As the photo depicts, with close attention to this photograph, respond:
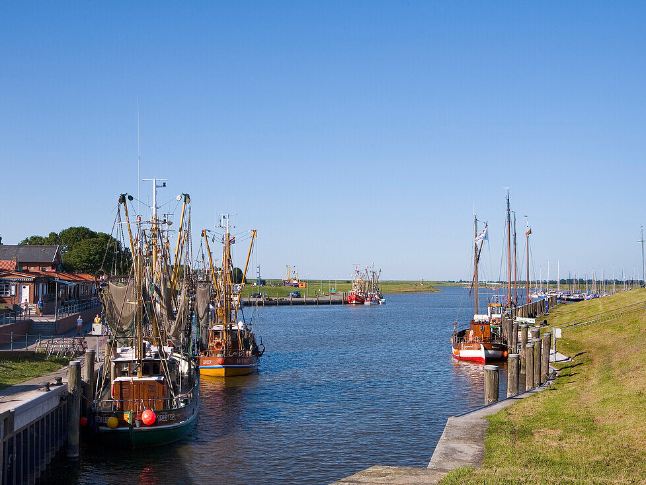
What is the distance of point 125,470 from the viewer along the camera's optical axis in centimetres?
2731

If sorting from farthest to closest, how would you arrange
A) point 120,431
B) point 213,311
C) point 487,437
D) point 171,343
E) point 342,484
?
point 213,311
point 171,343
point 120,431
point 487,437
point 342,484

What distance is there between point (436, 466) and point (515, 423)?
6.65 metres

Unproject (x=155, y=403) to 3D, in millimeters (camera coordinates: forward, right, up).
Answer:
(30754, -8012, -7671)

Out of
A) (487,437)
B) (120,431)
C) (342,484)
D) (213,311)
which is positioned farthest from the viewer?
(213,311)

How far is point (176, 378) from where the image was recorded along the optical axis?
36025mm

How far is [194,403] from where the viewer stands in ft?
114

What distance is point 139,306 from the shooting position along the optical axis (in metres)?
31.6

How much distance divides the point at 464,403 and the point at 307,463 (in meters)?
15.6

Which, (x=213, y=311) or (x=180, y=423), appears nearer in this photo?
(x=180, y=423)

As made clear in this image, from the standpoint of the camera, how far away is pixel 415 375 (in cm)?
5369

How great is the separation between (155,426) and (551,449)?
1764 cm

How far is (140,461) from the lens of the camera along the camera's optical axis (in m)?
28.6

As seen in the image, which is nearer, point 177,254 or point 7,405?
point 7,405

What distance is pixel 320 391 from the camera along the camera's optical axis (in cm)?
4664

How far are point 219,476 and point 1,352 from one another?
1830 cm

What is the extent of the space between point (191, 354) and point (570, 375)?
28.1 meters

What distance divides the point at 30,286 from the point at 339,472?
5647 cm

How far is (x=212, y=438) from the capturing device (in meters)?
33.3

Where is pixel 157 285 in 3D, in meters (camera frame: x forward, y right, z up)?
(45.32, -11.67, -3.03)

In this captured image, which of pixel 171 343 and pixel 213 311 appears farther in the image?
pixel 213 311

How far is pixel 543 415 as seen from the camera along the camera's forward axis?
26.5m

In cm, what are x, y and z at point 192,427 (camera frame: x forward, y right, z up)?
(3375, -686, -971)
